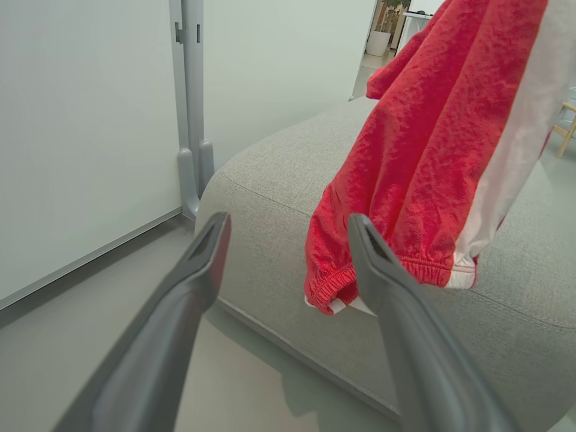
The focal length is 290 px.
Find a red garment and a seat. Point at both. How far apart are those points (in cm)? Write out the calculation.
Red garment: pixel (423, 149), depth ~ 21.0 cm
Seat: pixel (269, 180), depth ~ 42.1 cm
Offset across the image ~ 12.1 cm
Depth offset = 42.1 - 21.0 = 21.1 cm
Total distance = sqrt(offset across the image**2 + depth offset**2) = sqrt(12.1**2 + 21.1**2) = 24.3 cm
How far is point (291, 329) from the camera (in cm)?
43.0
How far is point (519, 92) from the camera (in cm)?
17.1
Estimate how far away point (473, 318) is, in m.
0.30
